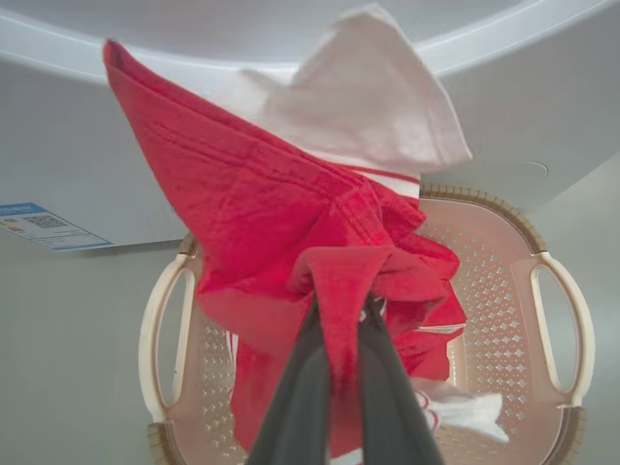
- the spot at 306,27 depth from viewpoint (metres): 0.170
- lens-to-spot at 66,31 distance (metres): 0.176
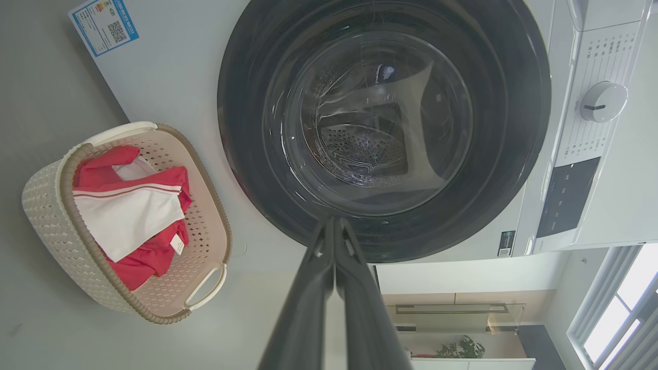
- the spot at 180,272 depth from viewpoint (metres): 0.411
- lens-to-spot at 69,203 distance (metres): 0.231
